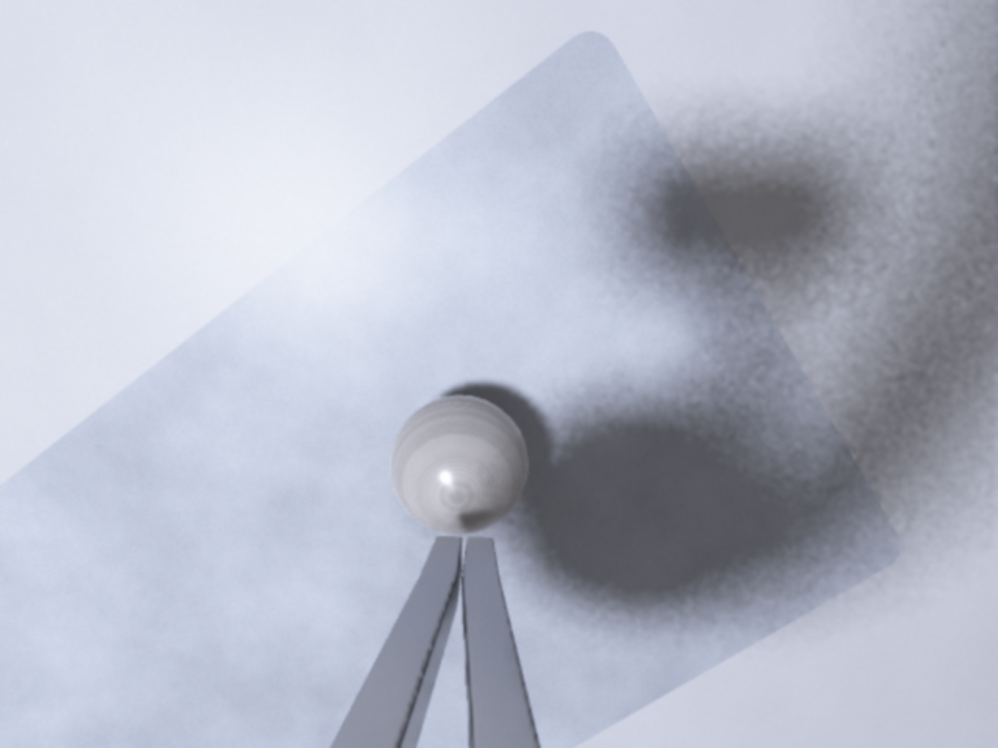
Operator: which direction should the robot hand go, and how much, to face the ball @ x=459, y=465 straight on
(Unit: centimetres) Round it. Write numbers in words.
Robot: zero centimetres left, two centimetres up
Operator: Along the gripper's pointing direction, would the surface at x=588, y=8 lie beyond a 10 centimetres advance? (Y/N)
Robot: N
Operator: Is the surface at x=116, y=276 to your left, gripper-wise? (Y/N)
Robot: Y
Operator: In the wrist image, what vertical offset does the surface at x=116, y=276 have from the end effector's pointing axis in centimetres? Round it. Write numbers in words.
Robot: seven centimetres up
Operator: Figure out the three-component gripper-frame offset to the surface at x=538, y=653. (Unit: centimetres) Round it. Write numbers in words.
Robot: three centimetres right, nine centimetres down, six centimetres forward
Operator: Would the surface at x=116, y=276 remain out ahead of the end effector after it moves 12 centimetres forward? (Y/N)
Robot: N
Operator: Is the surface at x=588, y=8 to the gripper's left or to its right?
Robot: right
